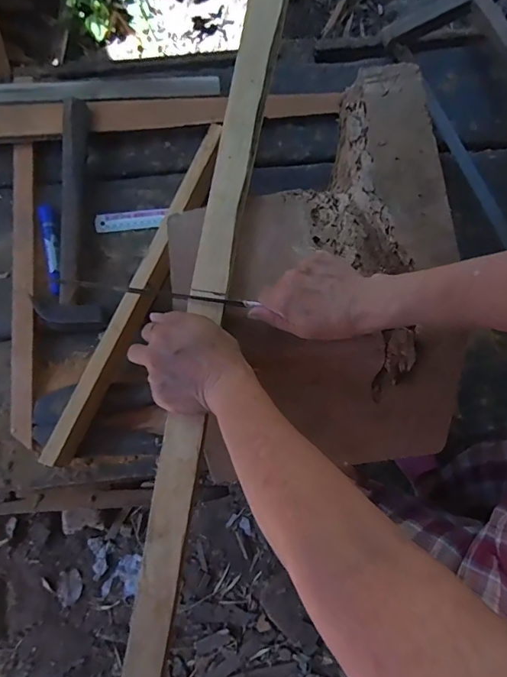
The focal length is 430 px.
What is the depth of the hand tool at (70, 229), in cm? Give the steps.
Edge pixels: (65, 100), (86, 331)
Physical span parallel to the image plane ≈ 33.0 cm
Span in pixels = √((86 − 65)² + (331 − 100)²) = 232 px
Depth = focal length × physical span / span in pixels = 430 × 33.0 / 232 = 61.2 cm
